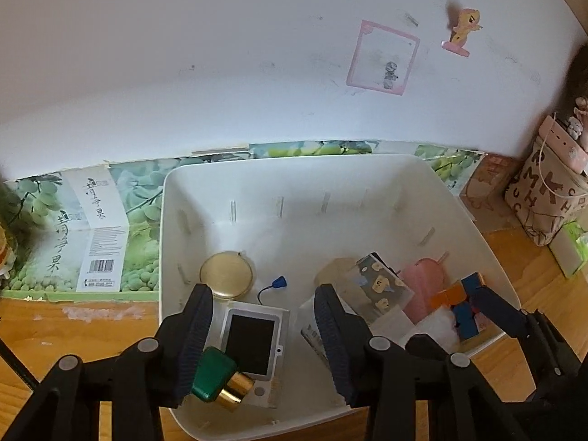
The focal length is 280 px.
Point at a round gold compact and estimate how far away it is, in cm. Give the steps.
Pixel: (227, 275)
Opposite edges: (210, 256), (246, 294)
Size in the image = sqrt((246 - 210)^2 + (294 - 256)^2) = 52 px
Actual size ≈ 5.3 cm
Depth = focal length * actual size / size in the image = 280 * 5.3 / 52 = 28.5 cm
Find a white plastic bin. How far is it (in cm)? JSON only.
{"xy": [462, 217], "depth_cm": 25.3}
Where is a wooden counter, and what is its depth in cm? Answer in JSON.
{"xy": [79, 339], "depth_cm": 22.4}
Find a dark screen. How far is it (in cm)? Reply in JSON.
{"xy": [252, 339], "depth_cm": 21.8}
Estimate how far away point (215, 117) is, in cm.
24.9
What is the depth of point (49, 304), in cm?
24.2
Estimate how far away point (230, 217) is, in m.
0.330
